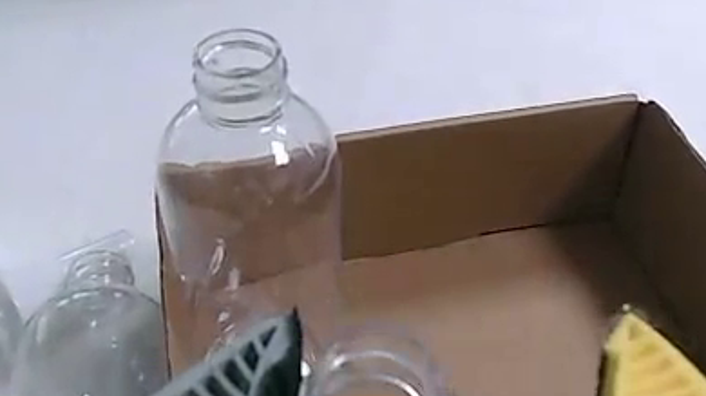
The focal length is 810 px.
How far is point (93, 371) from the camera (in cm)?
25.2
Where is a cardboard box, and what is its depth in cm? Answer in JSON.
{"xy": [504, 232], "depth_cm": 29.4}
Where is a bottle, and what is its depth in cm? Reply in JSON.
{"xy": [247, 167], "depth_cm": 18.4}
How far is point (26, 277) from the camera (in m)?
0.27
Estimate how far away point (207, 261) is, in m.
0.20
